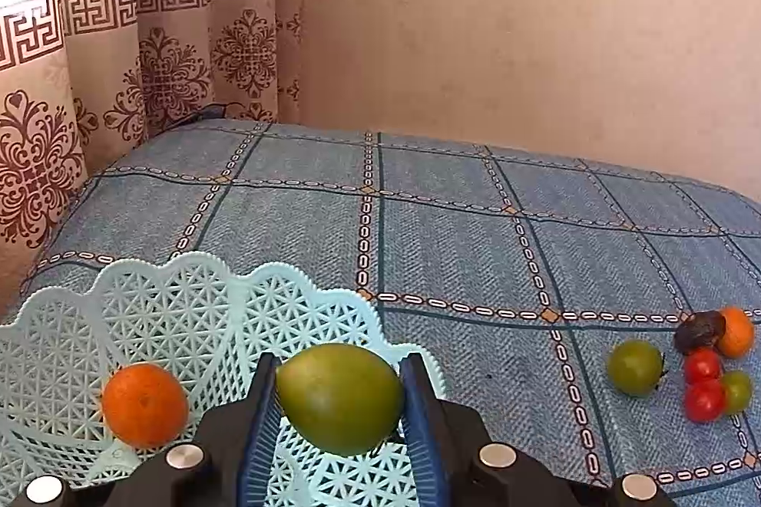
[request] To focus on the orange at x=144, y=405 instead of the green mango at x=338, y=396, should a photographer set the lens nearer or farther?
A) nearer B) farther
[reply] B) farther
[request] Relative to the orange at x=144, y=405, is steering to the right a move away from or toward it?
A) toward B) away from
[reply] B) away from
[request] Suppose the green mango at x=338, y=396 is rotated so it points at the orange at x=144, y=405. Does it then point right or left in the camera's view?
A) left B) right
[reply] A) left
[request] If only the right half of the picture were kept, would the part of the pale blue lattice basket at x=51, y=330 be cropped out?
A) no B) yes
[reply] B) yes
